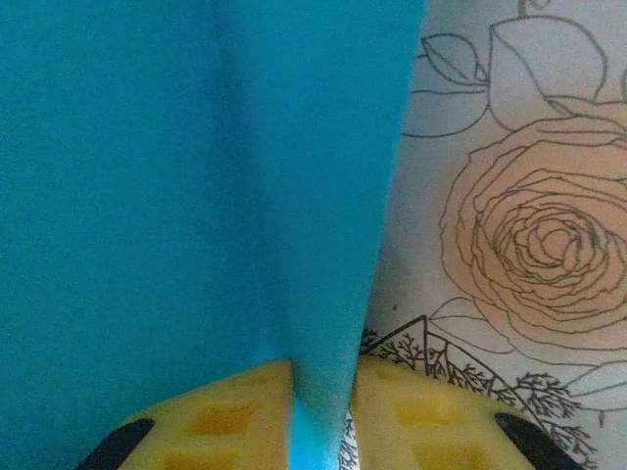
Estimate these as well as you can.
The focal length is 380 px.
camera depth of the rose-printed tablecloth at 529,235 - 2.5 inches
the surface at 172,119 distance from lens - 2.8 inches
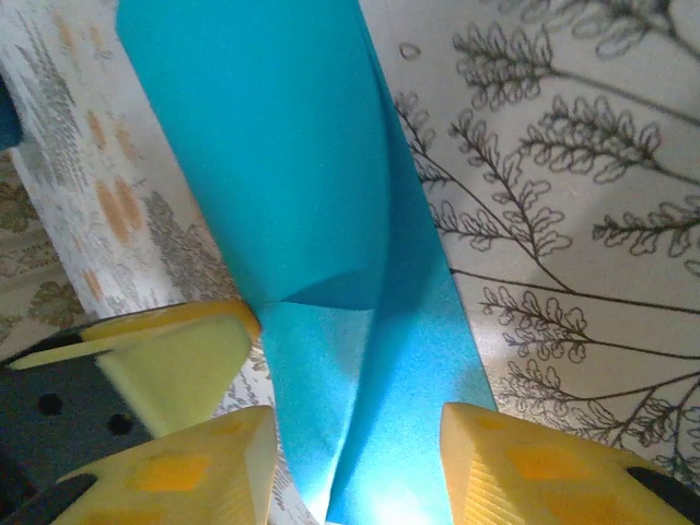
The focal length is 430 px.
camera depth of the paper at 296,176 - 4.2 inches
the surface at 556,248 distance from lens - 2.6 inches
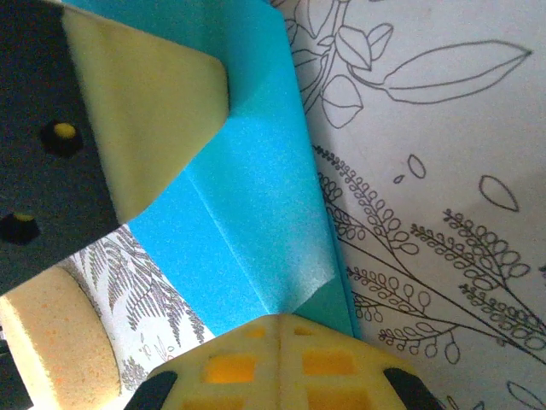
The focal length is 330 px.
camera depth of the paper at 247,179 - 3.3 inches
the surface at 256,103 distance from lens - 3.0 inches
